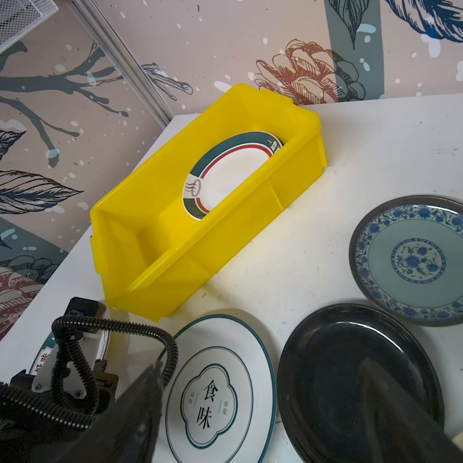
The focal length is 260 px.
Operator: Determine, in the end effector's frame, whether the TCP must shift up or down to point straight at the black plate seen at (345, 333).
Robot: Down.
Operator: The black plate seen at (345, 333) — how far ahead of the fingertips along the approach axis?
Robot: 5.7 inches.
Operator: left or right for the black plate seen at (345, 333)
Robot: right
